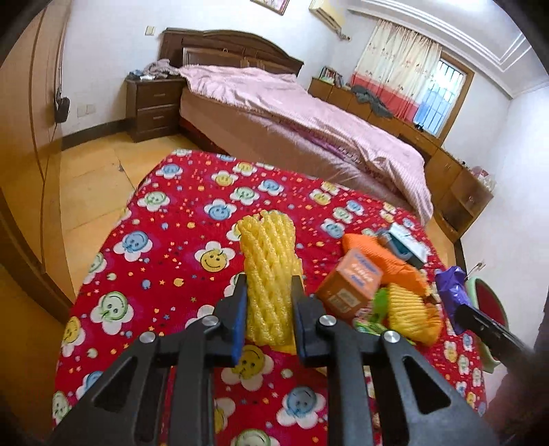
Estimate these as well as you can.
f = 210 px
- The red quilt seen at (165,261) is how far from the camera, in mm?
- 184 mm
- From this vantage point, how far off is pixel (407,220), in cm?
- 41.6 cm
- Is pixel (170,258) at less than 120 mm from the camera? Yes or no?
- no
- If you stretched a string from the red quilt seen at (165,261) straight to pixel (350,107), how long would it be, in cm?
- 347.2 cm
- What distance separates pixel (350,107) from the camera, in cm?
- 276.6 cm
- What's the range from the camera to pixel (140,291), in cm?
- 15.3 cm
